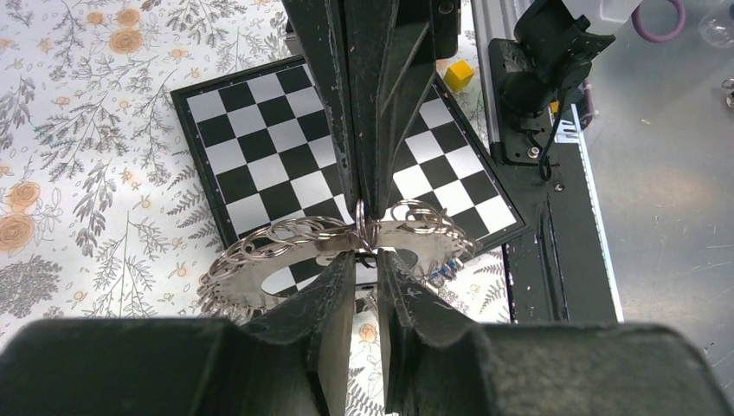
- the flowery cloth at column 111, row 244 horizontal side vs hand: left
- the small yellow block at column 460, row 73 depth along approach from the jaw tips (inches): 14.4
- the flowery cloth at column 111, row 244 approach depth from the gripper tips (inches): 5.4
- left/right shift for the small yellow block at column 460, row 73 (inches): right: 4.7
